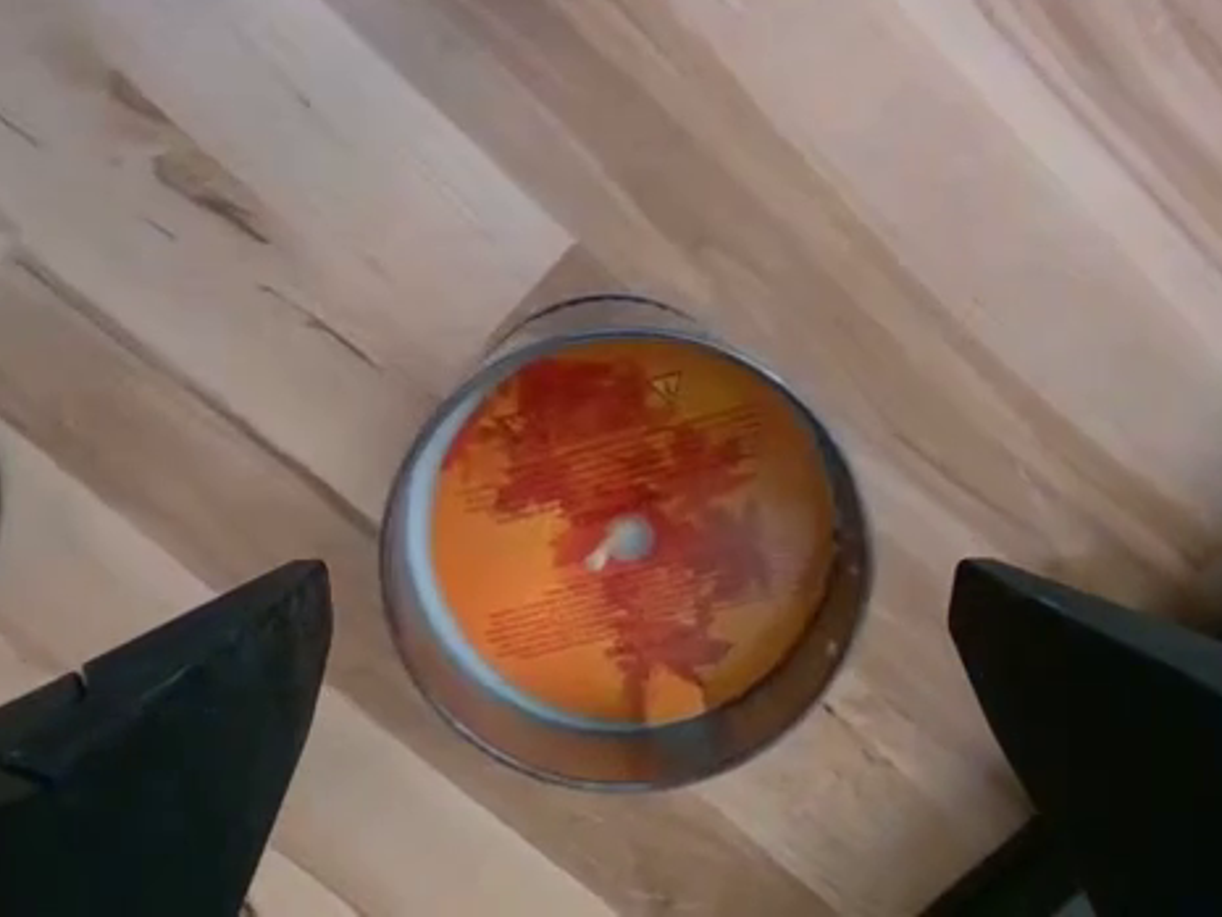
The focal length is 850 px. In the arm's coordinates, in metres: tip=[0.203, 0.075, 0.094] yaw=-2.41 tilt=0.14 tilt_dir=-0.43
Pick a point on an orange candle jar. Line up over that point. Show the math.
Orange candle jar: pixel (624, 550)
Where the gripper would land: (655, 504)
Offset right in the image ≈ -0.005 m
Offset up in the image ≈ -0.009 m
Image right, in the arm's axes = (cos(yaw), sin(yaw)) = (cos(-2.41), sin(-2.41)) = (-0.744, -0.668)
Image up, in the arm's axes = (-sin(yaw), cos(yaw)) = (0.668, -0.744)
Move = offset right × image right + offset up × image up = -0.005 × (-0.744, -0.668) + (-0.009) × (0.668, -0.744) = (-0.002, 0.010) m
New position = tip + move = (0.203, 0.075) + (-0.002, 0.010) = (0.201, 0.085) m
Distance to move = √((-0.002)² + 0.010²) = 0.010 m
Lined up before moving (within 0.02 m)? 0.010 < 0.02, so yes
